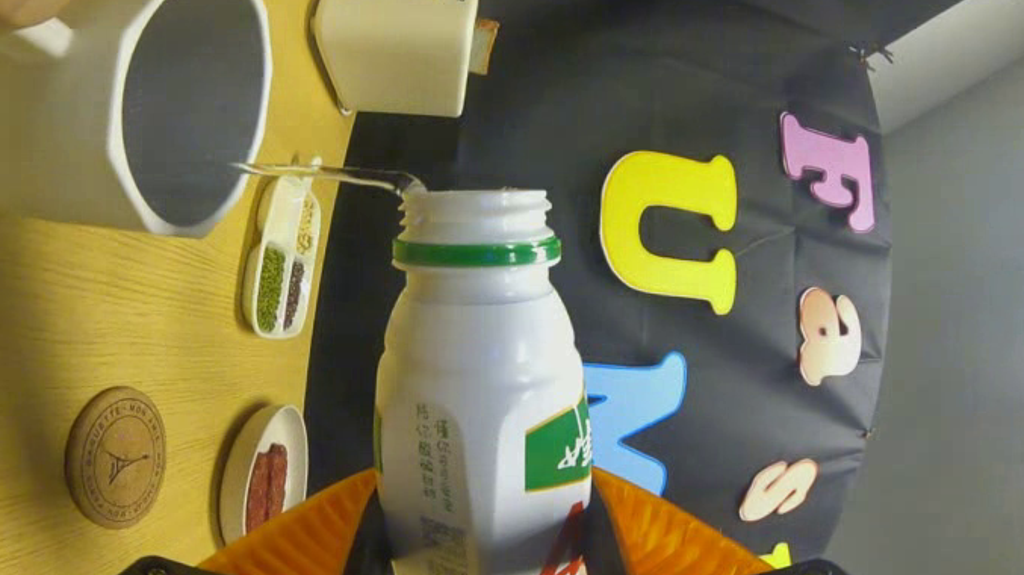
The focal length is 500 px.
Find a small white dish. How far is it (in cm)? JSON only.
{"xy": [276, 427], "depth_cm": 40.4}
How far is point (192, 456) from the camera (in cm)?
28.7
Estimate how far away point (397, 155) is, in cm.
81.2
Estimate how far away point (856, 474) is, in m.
0.922
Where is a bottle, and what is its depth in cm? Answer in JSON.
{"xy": [484, 453], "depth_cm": 9.4}
